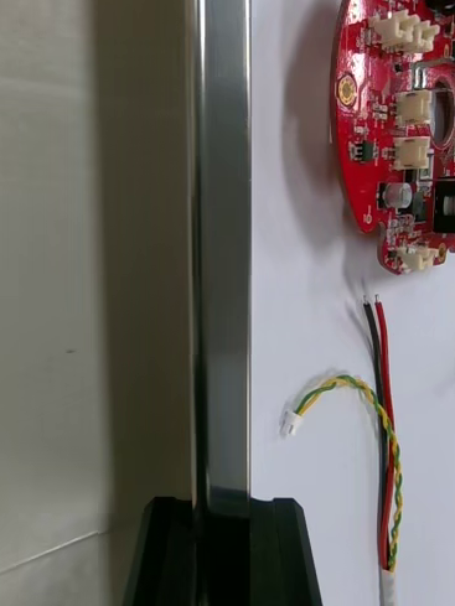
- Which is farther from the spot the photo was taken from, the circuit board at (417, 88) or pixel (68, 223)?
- The circuit board at (417, 88)
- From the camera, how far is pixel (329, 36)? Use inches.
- 5.2 inches
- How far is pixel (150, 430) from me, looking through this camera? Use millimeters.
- 116 millimeters
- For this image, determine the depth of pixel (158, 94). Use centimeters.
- 10.2 centimeters
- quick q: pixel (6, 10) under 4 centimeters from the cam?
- No
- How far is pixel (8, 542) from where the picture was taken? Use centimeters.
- 10.1 centimeters
